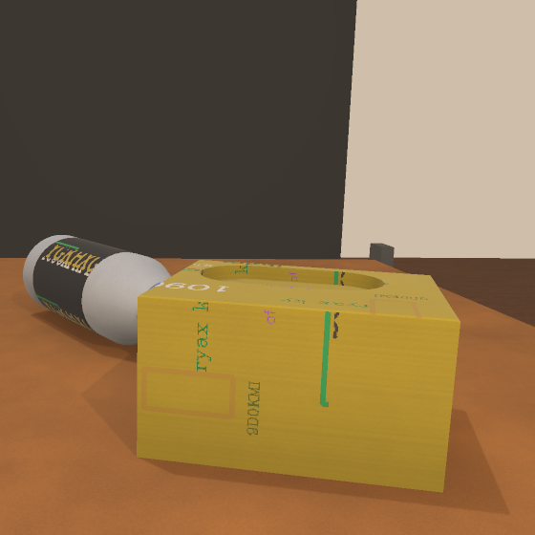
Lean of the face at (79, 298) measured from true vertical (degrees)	2 degrees
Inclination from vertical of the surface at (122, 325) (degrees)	23 degrees
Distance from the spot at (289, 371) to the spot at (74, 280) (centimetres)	16.7 cm
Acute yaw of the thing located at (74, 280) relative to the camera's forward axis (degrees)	43 degrees
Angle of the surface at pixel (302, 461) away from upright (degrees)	0 degrees
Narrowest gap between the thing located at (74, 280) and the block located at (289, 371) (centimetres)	1.9 cm
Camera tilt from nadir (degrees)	80 degrees
